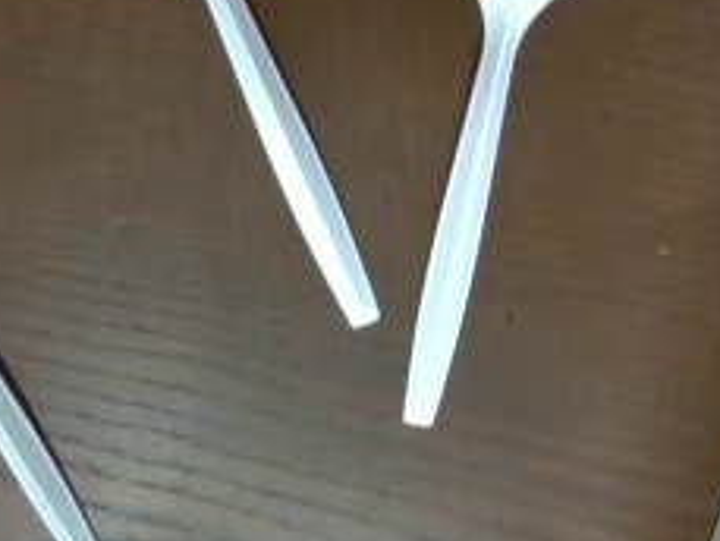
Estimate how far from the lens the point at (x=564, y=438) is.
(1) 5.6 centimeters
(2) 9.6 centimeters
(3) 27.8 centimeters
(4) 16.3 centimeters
(3) 27.8 centimeters

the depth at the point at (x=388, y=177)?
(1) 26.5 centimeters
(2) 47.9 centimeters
(1) 26.5 centimeters

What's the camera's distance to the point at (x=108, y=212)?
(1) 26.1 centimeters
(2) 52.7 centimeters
(1) 26.1 centimeters

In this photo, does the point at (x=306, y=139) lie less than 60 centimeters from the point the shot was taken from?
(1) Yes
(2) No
(1) Yes

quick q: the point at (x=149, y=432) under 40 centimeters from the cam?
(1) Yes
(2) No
(1) Yes

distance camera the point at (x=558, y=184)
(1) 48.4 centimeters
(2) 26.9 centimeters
(2) 26.9 centimeters

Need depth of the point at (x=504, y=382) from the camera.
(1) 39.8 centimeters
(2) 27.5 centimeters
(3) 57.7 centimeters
(2) 27.5 centimeters

